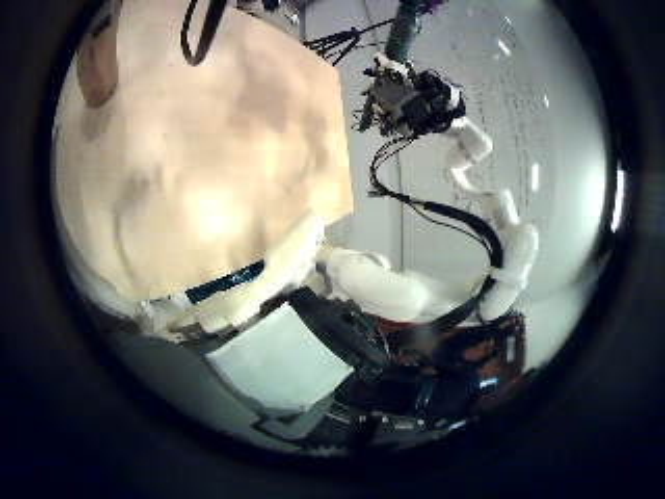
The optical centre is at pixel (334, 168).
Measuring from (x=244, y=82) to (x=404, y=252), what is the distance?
4.616 feet

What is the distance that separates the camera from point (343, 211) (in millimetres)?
735

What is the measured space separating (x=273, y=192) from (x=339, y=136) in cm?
45.2

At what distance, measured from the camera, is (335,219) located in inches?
26.55

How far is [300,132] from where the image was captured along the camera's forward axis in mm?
542

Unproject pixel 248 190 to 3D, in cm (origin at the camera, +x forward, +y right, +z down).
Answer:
(36.6, -21.9, 5.5)

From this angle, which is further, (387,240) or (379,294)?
(387,240)

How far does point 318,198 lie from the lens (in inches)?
23.44

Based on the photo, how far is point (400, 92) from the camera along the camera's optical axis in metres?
0.19

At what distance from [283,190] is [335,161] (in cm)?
31.6

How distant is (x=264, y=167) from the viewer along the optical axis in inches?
16.32

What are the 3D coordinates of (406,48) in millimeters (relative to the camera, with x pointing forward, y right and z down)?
(209, 120, -201)

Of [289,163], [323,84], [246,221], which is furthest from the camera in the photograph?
[323,84]

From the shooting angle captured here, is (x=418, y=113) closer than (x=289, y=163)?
Yes

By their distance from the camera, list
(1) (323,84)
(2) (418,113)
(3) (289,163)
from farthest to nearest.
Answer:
(1) (323,84), (3) (289,163), (2) (418,113)

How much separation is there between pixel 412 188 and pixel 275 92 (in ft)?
3.37

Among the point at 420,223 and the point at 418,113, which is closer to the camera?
the point at 418,113

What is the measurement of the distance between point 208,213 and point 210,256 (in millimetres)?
101

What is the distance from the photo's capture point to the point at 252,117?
0.39 m

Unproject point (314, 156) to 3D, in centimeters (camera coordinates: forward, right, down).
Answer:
(59.4, -7.6, -4.4)

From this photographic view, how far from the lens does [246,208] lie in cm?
35.5

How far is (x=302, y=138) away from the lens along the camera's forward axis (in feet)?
1.80

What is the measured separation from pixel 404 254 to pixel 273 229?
3.654 ft
